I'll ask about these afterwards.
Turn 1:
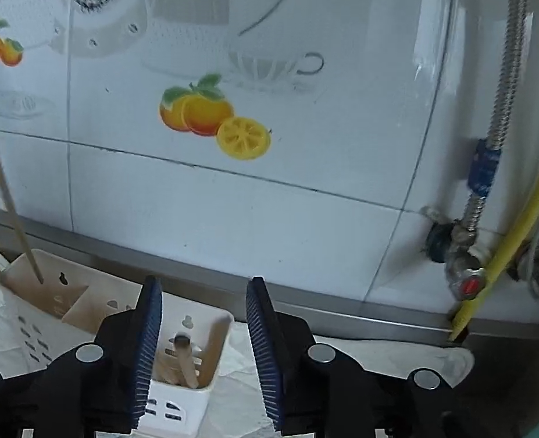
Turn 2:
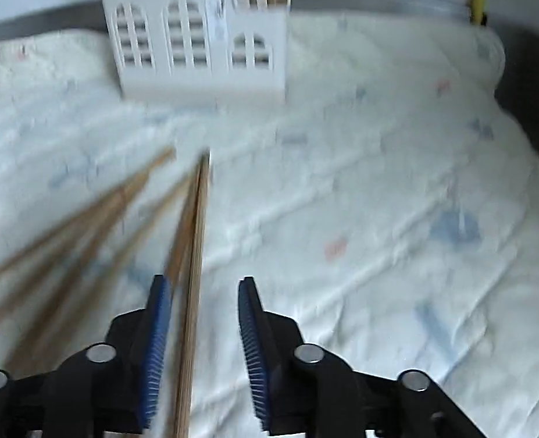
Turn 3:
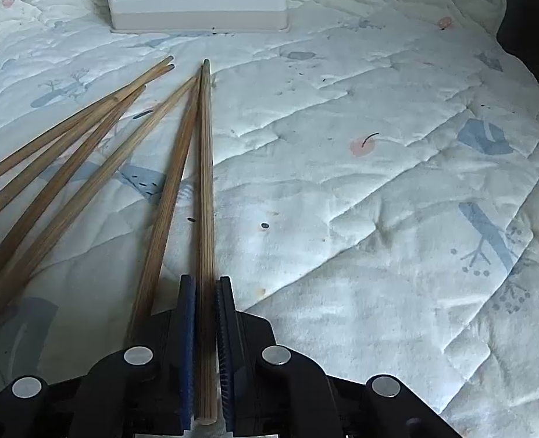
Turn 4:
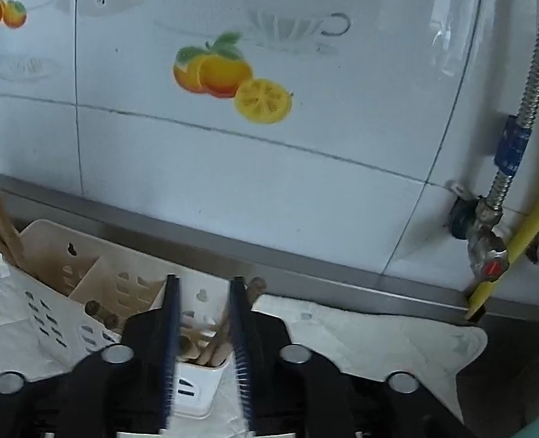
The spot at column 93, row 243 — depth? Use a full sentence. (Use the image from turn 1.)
Relative to the camera, the spot at column 93, row 243 sits at a depth of 35.8 cm.

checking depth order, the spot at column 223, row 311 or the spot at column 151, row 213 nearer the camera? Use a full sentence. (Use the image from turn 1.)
Depth-wise, of the spot at column 223, row 311 and the spot at column 151, row 213, the nearer is the spot at column 223, row 311.

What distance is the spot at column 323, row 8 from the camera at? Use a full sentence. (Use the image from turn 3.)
The spot at column 323, row 8 appears at a camera distance of 37.5 cm.

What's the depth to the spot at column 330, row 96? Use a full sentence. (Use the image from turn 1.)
The camera sees the spot at column 330, row 96 at a depth of 27.7 cm.

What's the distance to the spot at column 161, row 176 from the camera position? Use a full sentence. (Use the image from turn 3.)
The spot at column 161, row 176 is at a depth of 16.9 cm.

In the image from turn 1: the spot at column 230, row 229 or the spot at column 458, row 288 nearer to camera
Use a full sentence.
Of the spot at column 230, row 229 and the spot at column 458, row 288, the lower depth value goes to the spot at column 458, row 288.

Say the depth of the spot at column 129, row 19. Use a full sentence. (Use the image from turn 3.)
The camera is separated from the spot at column 129, row 19 by 31.1 cm.

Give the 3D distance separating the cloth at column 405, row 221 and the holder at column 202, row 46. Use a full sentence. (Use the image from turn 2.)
The distance separating the cloth at column 405, row 221 and the holder at column 202, row 46 is roughly 24.4 cm.

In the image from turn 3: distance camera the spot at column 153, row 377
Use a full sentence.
The photo places the spot at column 153, row 377 at a depth of 7.0 cm.

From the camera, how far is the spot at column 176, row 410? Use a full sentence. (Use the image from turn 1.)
The photo places the spot at column 176, row 410 at a depth of 26.0 cm.

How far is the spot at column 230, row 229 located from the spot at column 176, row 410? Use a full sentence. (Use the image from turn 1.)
As the crow flies, the spot at column 230, row 229 to the spot at column 176, row 410 is 17.4 cm.

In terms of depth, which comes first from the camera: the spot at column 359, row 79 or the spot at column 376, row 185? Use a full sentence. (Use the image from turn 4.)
In the comparison between the spot at column 359, row 79 and the spot at column 376, row 185, the closer to the camera is the spot at column 359, row 79.

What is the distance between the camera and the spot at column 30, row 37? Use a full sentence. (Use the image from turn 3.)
Looking through the camera, the spot at column 30, row 37 is about 33.7 cm away.

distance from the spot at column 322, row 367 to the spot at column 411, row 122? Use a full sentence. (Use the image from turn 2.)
The real-world distance between the spot at column 322, row 367 and the spot at column 411, row 122 is approximately 33.2 cm.

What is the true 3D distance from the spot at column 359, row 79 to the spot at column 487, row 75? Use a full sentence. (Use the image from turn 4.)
The distance from the spot at column 359, row 79 to the spot at column 487, row 75 is 11.3 cm.

